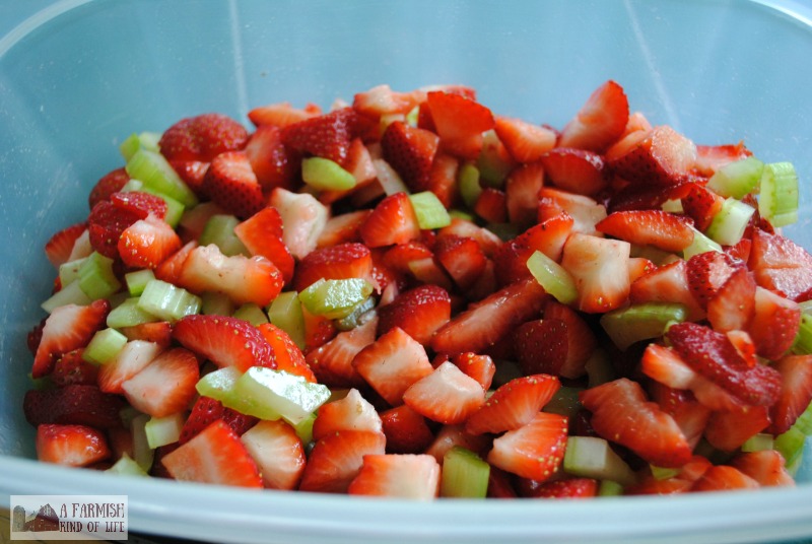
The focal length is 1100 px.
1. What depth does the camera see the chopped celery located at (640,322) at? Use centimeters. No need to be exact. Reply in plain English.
Roughly 29 centimetres.
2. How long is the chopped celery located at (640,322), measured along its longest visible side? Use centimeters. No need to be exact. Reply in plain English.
It measures roughly 2 centimetres.
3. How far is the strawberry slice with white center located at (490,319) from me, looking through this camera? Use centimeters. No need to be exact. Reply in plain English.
31 centimetres.
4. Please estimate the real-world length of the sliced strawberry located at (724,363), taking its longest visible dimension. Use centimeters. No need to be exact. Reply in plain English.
I make the sliced strawberry located at (724,363) about 3 centimetres.
